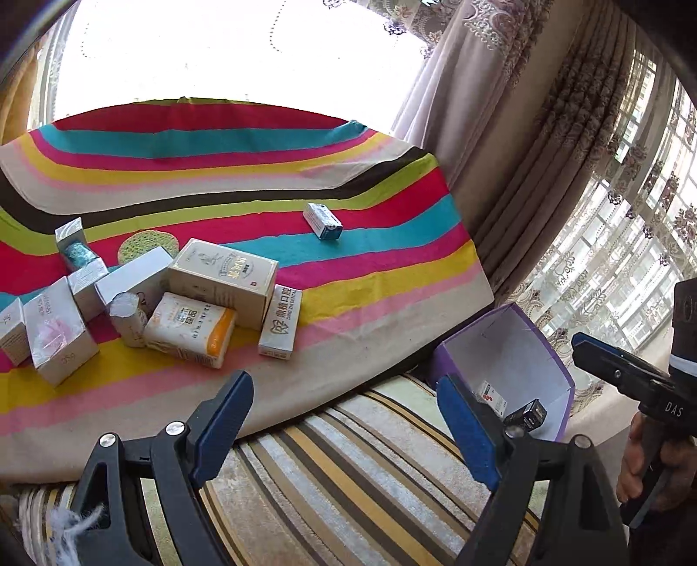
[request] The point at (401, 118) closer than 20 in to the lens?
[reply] no
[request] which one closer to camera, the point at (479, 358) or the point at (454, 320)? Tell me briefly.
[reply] The point at (454, 320) is closer to the camera.
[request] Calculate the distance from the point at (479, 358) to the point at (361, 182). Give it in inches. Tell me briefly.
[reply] That's roughly 18.0 in.
